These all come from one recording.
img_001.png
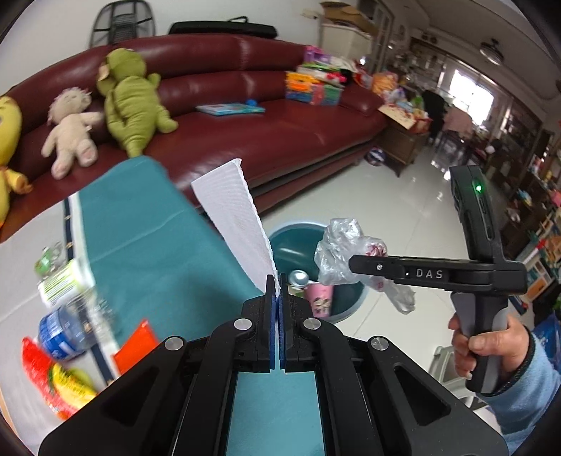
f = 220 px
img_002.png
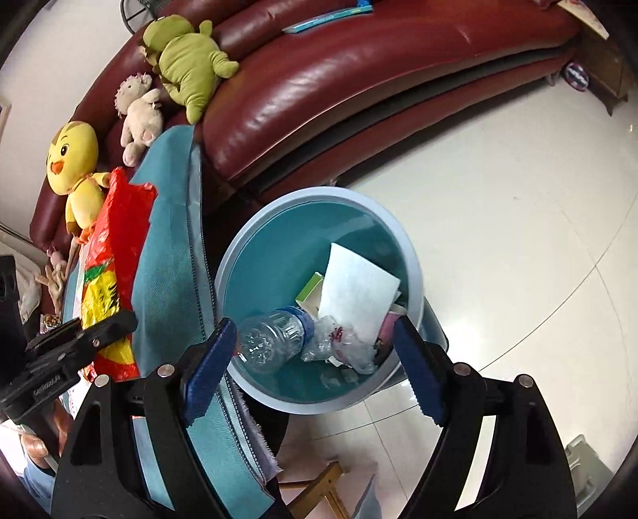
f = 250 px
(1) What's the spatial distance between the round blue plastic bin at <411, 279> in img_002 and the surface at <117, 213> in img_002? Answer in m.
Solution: 0.23
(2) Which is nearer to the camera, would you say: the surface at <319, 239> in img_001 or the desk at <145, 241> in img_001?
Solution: desk at <145, 241> in img_001
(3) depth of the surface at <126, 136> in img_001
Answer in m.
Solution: 0.57
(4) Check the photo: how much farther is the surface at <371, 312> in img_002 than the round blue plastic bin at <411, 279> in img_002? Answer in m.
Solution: 0.10
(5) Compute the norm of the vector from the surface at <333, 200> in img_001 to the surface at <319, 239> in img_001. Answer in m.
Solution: 0.84
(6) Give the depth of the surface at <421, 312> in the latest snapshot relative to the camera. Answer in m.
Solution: 0.18
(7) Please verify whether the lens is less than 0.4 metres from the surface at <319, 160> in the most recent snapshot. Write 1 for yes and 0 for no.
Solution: 0
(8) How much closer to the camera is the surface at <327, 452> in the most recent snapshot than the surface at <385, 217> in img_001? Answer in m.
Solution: 0.76
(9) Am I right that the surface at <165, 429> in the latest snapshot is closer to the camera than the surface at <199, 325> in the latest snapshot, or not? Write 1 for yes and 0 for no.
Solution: 1
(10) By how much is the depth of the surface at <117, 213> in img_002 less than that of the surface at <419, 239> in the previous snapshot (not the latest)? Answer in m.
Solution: 1.06
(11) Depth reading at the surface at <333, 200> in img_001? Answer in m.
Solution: 1.29
